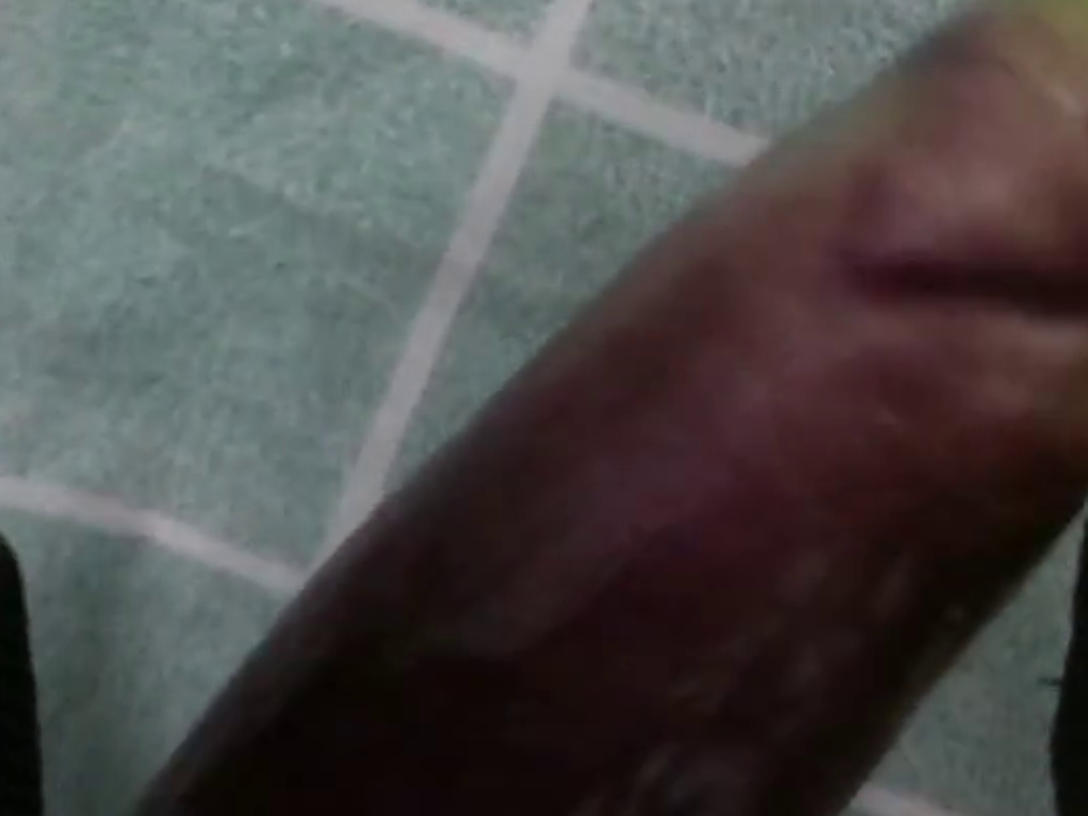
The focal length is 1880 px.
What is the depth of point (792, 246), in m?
0.112
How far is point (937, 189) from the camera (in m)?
0.109
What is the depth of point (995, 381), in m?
0.107
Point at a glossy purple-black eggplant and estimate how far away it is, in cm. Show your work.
Position in the image: (684, 518)
Endpoints: (695, 206), (1063, 530)
Size in pixels = sqrt((1063 - 695)^2 + (530 - 206)^2) = 490 px
Real size: about 2.9 cm
Depth = focal length * real size / size in pixels = 1880 * 2.9 / 490 = 11.1 cm
